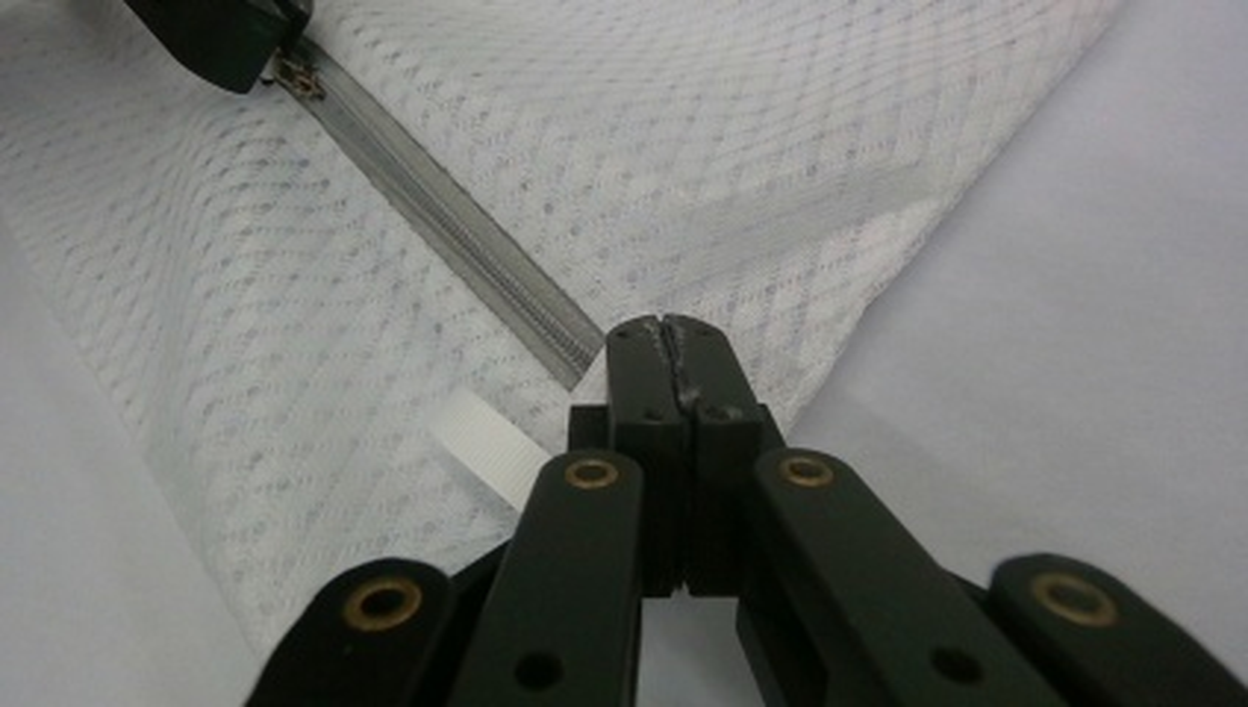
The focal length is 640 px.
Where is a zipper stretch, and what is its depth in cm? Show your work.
Position in the image: (460, 231)
Endpoints: (416, 231), (460, 188)
Apparent span = √((460 - 416)² + (231 - 188)²) = 62 px
Real span ≈ 1.4 cm
Distance = focal length × real span / apparent span = 640 × 1.4 / 62 = 14.5 cm
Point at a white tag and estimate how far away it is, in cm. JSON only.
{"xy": [475, 434], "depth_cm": 10.1}
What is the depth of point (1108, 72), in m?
0.128
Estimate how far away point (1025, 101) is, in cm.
12.7
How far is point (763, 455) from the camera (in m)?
0.072
